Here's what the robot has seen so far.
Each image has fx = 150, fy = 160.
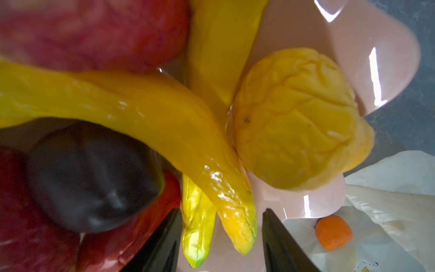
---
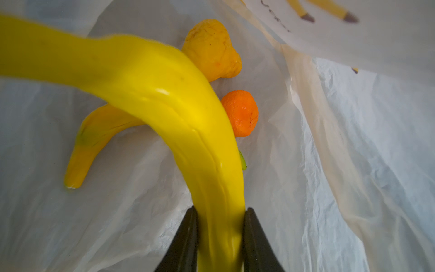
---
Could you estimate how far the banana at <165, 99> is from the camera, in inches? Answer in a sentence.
I'd estimate 2in.
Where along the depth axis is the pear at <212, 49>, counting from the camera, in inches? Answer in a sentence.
The camera is 6in from the pear at <212, 49>.
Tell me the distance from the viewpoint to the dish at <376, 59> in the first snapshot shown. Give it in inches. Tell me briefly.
Around 3in.
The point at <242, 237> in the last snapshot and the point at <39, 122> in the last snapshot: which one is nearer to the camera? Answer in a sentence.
Pretty sure it's the point at <242, 237> in the last snapshot.
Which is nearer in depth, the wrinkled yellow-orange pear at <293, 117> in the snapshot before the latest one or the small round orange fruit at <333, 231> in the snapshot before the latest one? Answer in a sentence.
I'd say the wrinkled yellow-orange pear.
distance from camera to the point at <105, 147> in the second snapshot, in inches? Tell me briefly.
6in or so.
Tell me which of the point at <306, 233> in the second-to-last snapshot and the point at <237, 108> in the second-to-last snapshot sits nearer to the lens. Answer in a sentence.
The point at <237, 108> in the second-to-last snapshot is the nearer one.
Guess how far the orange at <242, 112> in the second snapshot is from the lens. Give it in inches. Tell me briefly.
Around 7in.
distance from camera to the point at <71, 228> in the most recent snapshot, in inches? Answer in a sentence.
I'd estimate 5in.
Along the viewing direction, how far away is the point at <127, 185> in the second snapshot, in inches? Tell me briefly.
Close to 6in.
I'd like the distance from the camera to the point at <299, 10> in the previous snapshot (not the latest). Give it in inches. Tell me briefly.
About 3in from the camera.
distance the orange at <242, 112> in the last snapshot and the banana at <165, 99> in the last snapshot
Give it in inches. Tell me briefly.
5in
